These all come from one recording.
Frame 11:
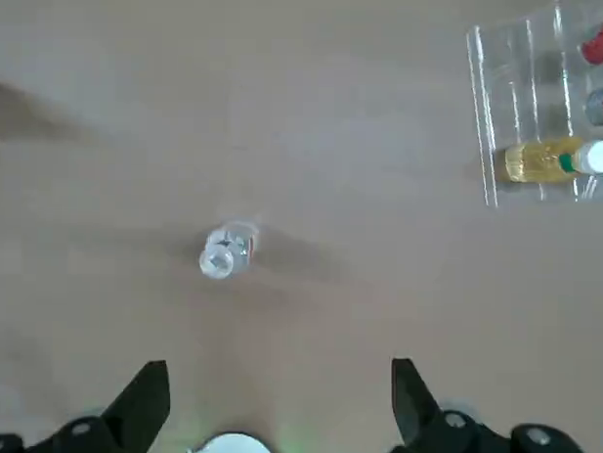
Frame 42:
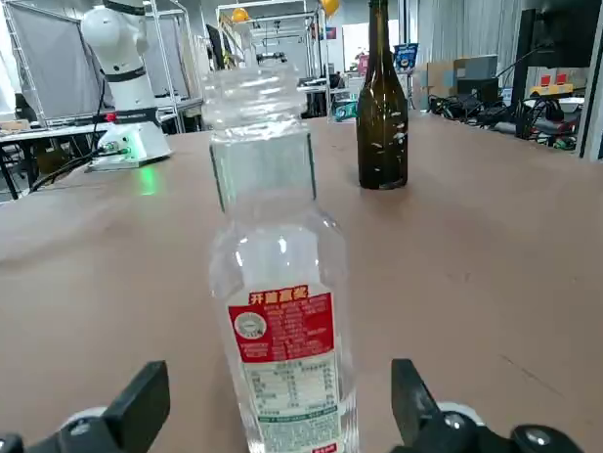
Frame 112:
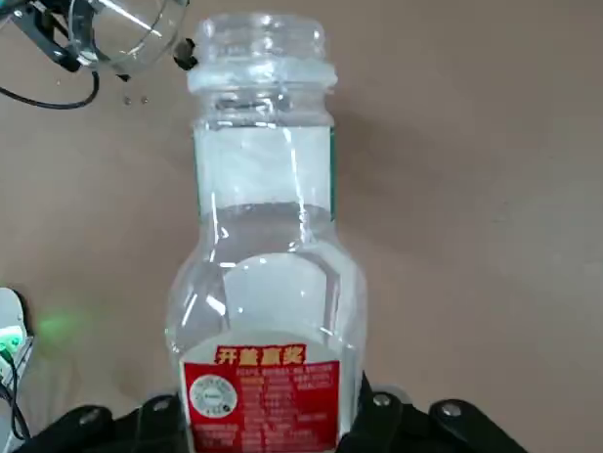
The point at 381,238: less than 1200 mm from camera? Yes
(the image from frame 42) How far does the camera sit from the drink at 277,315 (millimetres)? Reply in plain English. The z-distance from the camera to the drink at 277,315 is 148 mm.
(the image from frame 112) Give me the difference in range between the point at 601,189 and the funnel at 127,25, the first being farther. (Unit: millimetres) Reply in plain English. Along the optical axis, the point at 601,189 is offset behind the funnel at 127,25 by 164 mm.
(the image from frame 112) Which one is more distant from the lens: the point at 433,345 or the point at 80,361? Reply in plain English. From the camera's viewpoint, the farther of the point at 433,345 and the point at 80,361 is the point at 80,361.
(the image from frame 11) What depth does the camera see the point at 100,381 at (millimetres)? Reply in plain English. Along the camera's viewing axis, the point at 100,381 is 706 mm out.
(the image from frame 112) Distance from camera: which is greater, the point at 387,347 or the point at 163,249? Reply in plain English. Of the point at 387,347 and the point at 163,249, the more distant from the viewpoint is the point at 163,249.
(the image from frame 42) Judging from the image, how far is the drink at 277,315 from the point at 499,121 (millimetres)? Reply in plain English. From the drink at 277,315 to the point at 499,121 it is 1260 mm.
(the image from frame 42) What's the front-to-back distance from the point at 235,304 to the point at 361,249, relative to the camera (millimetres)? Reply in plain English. The extra depth of the point at 361,249 over the point at 235,304 is 297 mm.
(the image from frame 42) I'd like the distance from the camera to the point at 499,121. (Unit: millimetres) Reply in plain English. As far as I can tell, the point at 499,121 is 1176 mm from the camera.
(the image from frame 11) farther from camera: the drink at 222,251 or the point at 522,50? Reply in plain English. Between the point at 522,50 and the drink at 222,251, the one that lies farther from the camera is the point at 522,50.
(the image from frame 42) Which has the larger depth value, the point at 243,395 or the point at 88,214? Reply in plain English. Of the point at 243,395 and the point at 88,214, the more distant from the viewpoint is the point at 88,214.
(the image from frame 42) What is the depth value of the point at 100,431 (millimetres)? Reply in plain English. The camera depth at the point at 100,431 is 93 mm.
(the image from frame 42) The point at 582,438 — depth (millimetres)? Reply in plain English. Seen from the camera, the point at 582,438 lies at a depth of 201 mm.
